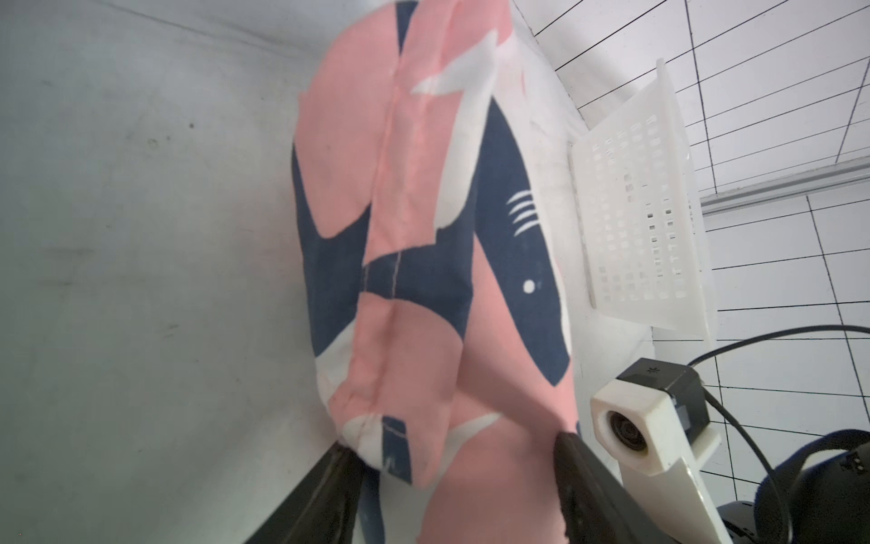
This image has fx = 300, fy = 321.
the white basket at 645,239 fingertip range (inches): 15.1
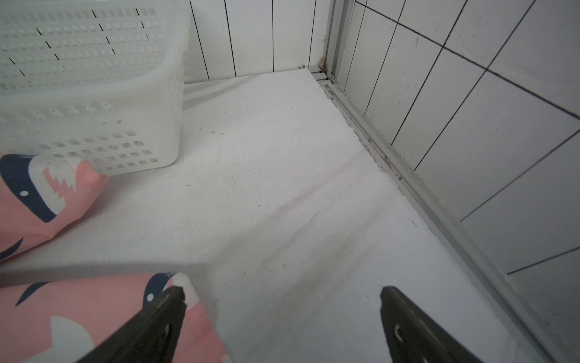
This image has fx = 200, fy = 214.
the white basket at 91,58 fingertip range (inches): 17.2
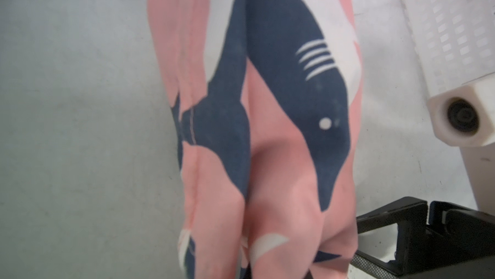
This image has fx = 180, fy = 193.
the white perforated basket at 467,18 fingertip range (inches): 11.6
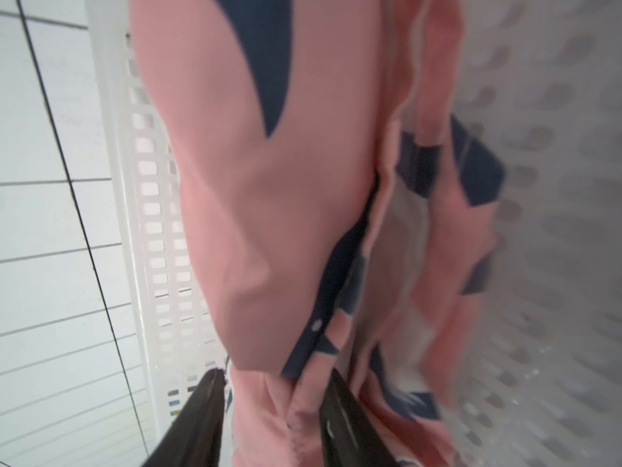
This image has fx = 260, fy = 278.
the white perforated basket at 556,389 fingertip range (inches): 3.3
